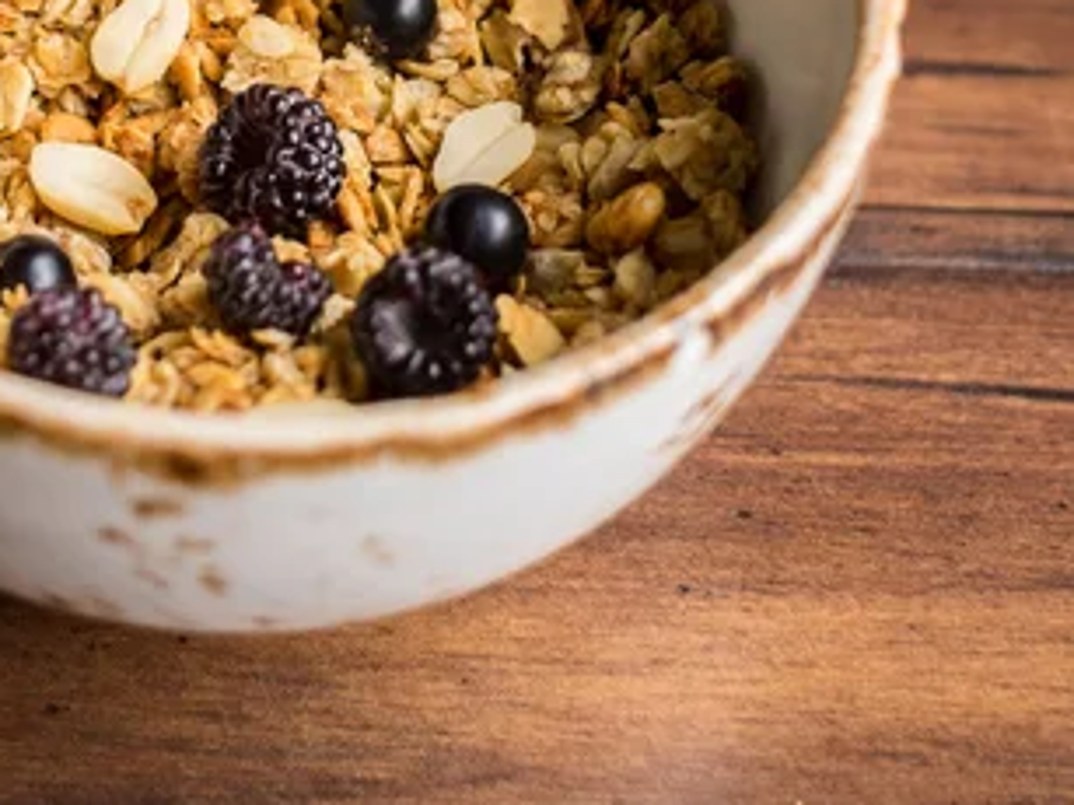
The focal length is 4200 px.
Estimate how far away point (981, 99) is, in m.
0.528
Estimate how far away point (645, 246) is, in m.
0.467
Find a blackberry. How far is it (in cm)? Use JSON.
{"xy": [271, 159], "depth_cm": 46.2}
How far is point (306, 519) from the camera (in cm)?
41.3
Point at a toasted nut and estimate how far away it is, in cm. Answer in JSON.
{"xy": [92, 187], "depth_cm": 47.2}
